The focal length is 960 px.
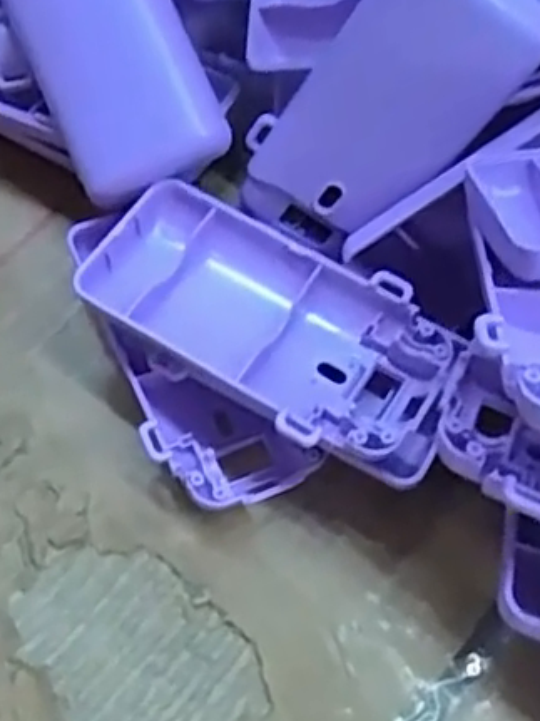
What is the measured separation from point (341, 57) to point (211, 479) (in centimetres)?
11.6

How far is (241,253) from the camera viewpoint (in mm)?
263

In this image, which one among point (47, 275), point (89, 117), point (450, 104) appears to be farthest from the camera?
point (47, 275)

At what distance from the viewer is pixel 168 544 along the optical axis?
264 millimetres

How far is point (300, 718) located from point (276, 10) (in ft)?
0.621

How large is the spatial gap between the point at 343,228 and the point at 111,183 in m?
0.066

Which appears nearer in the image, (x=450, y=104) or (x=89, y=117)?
(x=450, y=104)

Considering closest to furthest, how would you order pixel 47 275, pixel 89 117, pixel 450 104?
pixel 450 104 → pixel 89 117 → pixel 47 275

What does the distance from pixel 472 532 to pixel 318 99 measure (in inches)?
4.91

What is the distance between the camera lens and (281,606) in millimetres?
256

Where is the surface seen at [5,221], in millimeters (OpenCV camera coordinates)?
(-84, -44, 302)

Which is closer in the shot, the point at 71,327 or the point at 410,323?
the point at 410,323

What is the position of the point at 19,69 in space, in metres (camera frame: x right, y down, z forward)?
(-0.076, -0.088, 0.285)

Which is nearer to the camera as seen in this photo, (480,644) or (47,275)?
(480,644)

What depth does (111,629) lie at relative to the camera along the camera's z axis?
0.839 feet

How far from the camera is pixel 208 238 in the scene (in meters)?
0.264

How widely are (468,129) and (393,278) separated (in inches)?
1.66

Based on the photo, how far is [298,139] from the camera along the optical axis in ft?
0.867

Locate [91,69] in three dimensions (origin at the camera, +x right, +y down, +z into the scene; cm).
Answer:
(-5.0, -8.1, 26.3)

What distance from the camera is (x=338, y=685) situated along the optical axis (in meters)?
0.248

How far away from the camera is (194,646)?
0.254 meters

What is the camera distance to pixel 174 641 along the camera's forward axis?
0.255m
